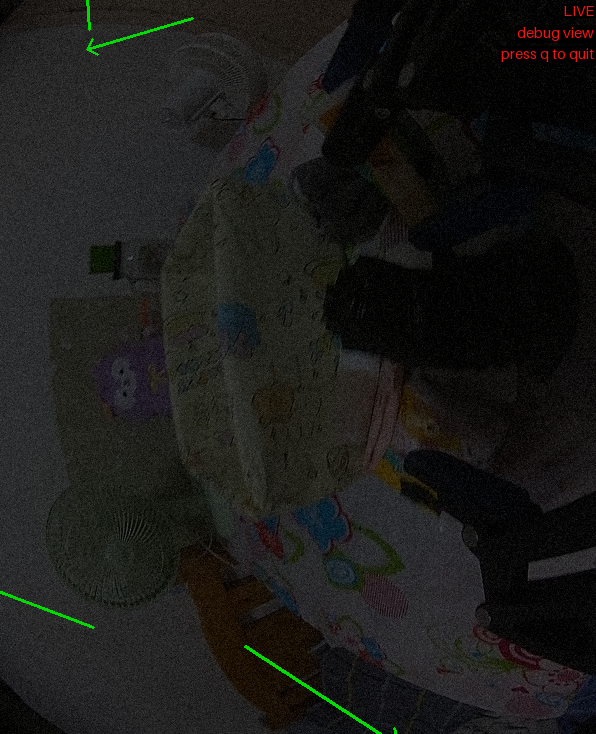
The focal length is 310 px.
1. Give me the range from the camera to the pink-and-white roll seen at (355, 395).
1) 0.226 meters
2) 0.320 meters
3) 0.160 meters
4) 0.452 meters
3) 0.160 meters
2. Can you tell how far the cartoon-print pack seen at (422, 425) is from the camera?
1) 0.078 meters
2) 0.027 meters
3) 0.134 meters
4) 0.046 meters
3) 0.134 meters
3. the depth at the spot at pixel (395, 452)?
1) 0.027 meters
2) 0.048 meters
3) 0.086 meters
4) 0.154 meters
4) 0.154 meters
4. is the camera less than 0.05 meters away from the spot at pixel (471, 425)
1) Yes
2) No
2) No
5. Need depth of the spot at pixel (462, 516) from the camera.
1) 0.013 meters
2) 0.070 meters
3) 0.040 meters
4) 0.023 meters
2) 0.070 meters
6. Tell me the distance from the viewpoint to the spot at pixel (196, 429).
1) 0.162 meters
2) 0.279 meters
2) 0.279 meters
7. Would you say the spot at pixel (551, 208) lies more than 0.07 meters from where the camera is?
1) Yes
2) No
1) Yes
